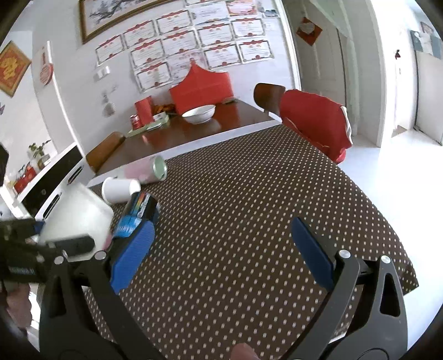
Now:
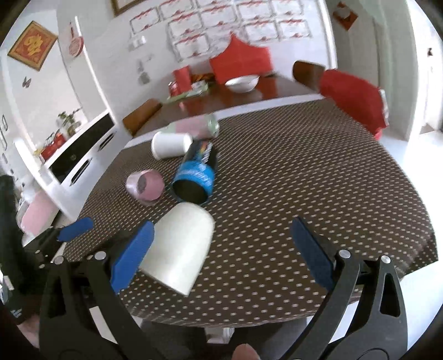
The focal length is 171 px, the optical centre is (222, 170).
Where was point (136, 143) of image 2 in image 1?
[96, 183]
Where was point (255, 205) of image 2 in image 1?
[191, 260]
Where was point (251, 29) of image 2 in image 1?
[212, 54]
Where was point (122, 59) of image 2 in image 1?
[87, 90]
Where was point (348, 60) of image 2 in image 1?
[312, 75]
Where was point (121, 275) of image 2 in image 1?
on the gripper
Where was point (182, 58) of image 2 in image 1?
[144, 88]
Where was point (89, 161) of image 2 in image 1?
[59, 196]
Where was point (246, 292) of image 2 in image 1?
[183, 344]
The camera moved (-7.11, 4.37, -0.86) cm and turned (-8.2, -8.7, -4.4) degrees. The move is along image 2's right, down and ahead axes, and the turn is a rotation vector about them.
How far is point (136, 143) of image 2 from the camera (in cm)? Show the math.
Match in image 1: (96, 183)
Lens distortion: too large to triangulate
Estimated depth ≈ 63.8 cm
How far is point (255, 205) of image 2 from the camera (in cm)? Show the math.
Match in image 1: (191, 260)
Lens distortion: too large to triangulate
Estimated depth ≈ 26.3 cm
